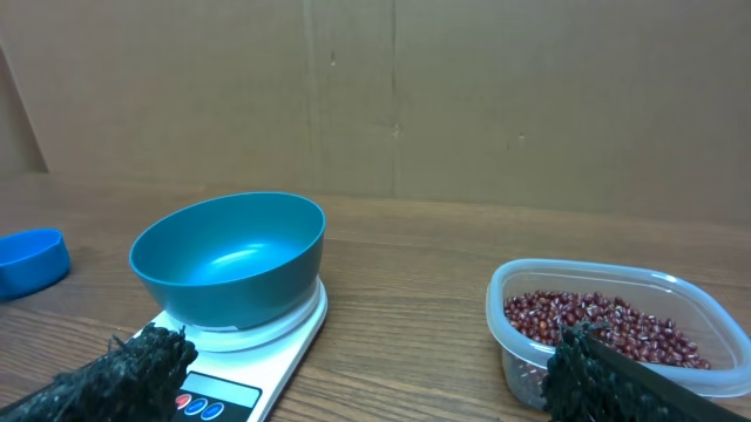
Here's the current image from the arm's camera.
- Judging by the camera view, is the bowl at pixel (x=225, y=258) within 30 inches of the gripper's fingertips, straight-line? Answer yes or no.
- yes
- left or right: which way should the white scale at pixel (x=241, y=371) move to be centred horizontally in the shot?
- right
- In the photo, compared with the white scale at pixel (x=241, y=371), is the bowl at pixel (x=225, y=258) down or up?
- up
